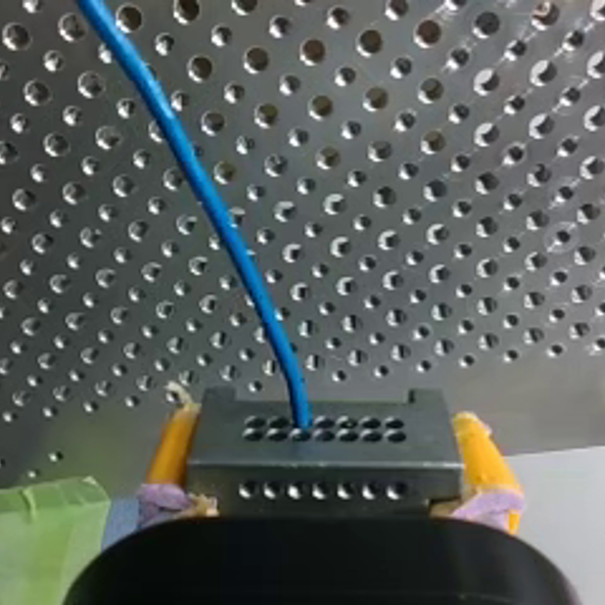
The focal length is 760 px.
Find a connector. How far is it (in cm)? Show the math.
Position in the image: (321, 444)
Opposite edges: (187, 451), (457, 451)
Size in pixels = 457 − 187 = 270 px
Actual size ≈ 4.0 cm
Depth = focal length × actual size ÷ size in pixels = 760 × 4.0 ÷ 270 = 11.3 cm
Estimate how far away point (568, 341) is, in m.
0.347
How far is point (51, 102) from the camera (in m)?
0.276
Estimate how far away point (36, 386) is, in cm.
35.9
